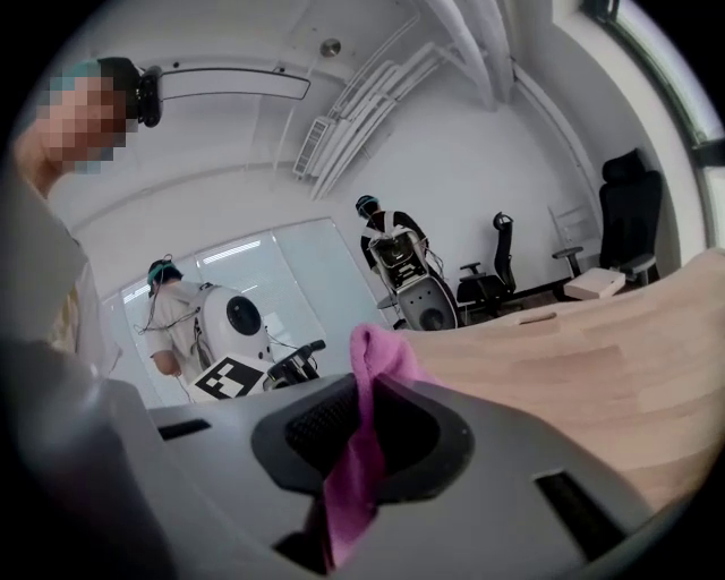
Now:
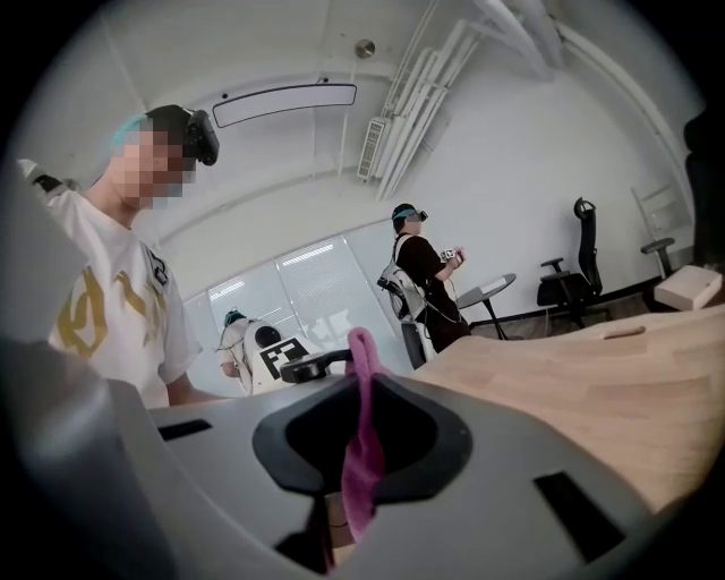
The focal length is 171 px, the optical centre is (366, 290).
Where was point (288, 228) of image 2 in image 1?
[212, 220]
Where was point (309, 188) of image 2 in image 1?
[241, 178]
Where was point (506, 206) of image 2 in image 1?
[432, 216]
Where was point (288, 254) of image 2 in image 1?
[210, 249]
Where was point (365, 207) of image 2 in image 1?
[297, 205]
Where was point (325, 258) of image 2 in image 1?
[251, 256]
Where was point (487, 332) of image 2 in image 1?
[412, 326]
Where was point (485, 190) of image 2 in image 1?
[414, 200]
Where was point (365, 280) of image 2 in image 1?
[294, 280]
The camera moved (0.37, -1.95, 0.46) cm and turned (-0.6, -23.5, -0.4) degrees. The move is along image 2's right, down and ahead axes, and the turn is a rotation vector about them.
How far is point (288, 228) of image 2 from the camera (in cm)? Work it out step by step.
Same point in image 1: (212, 220)
Lens distortion: too large to triangulate
Depth by eye ~ 234.3 cm
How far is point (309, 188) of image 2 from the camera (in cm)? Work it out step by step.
Same point in image 1: (241, 178)
Lens distortion: too large to triangulate
Depth by eye ~ 254.2 cm
